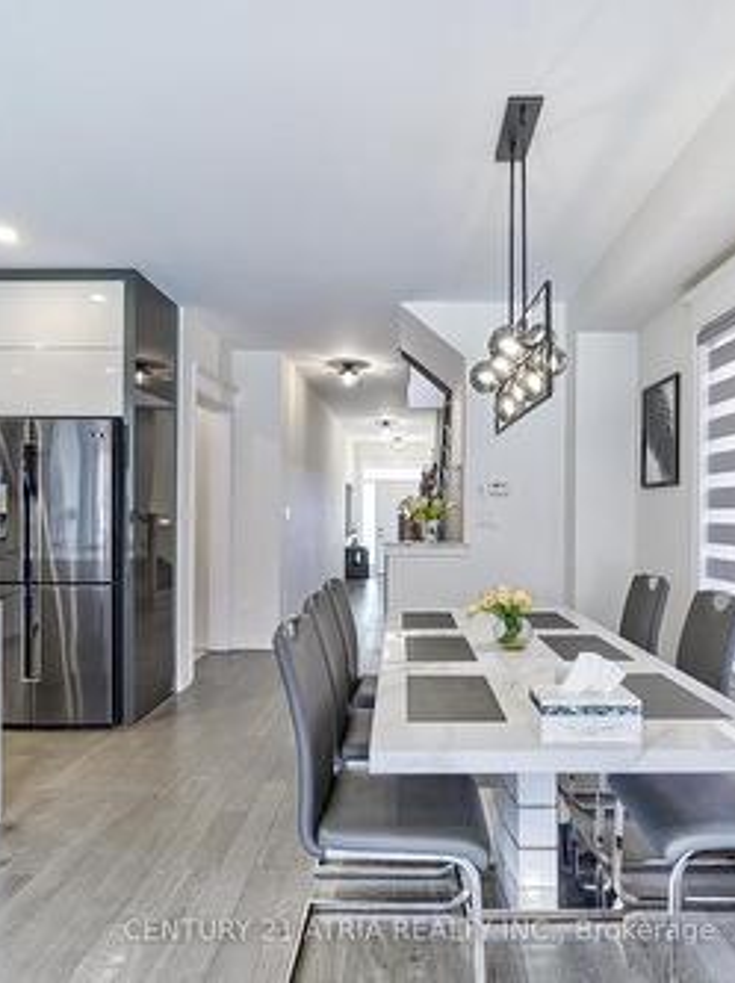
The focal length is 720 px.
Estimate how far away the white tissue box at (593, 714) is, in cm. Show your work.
Endpoints: (536, 714), (643, 715)
Real size ≈ 24.8 cm
Apparent size = sqrt((643 - 536)^2 + (715 - 714)^2) = 107 px
Distance from the camera = focal length * real size / apparent size = 720 * 24.8 / 107 = 166.9 cm
